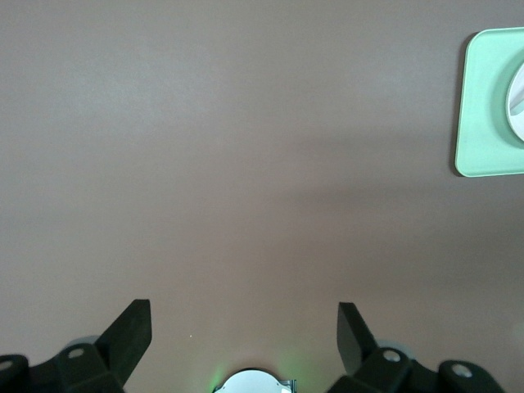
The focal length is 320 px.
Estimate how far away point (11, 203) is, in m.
0.607
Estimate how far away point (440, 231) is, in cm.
66.1
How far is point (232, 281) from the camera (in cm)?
66.8
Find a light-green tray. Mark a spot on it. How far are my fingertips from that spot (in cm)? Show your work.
Where the fingertips would meet: pixel (244, 320), depth: about 16.4 cm
Light-green tray: pixel (490, 151), depth: about 62.0 cm
Forward = object depth - fingertip depth = 62.0 - 16.4 = 45.6 cm
Right of the fingertips: about 45.5 cm
Down from the fingertips: about -15.9 cm
Straight-line distance = sqrt(forward^2 + right^2 + down^2) = sqrt(45.6^2 + 45.5^2 + (-15.9)^2) = 66.4 cm
